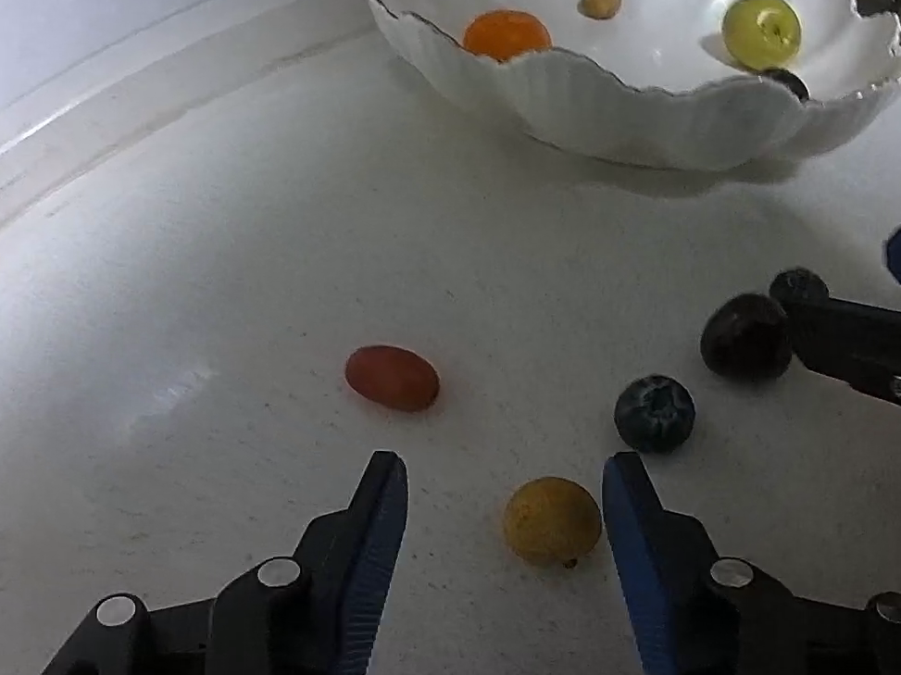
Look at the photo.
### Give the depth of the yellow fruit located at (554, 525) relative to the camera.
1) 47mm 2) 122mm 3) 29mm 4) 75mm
2)

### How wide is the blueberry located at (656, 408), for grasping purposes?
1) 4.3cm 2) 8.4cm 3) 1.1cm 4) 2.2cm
4)

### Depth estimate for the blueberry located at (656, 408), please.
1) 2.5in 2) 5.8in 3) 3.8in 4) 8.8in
2)

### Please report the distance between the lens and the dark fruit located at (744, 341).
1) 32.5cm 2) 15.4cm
2)

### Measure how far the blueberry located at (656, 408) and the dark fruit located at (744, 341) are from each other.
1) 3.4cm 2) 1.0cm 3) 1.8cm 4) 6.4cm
1)

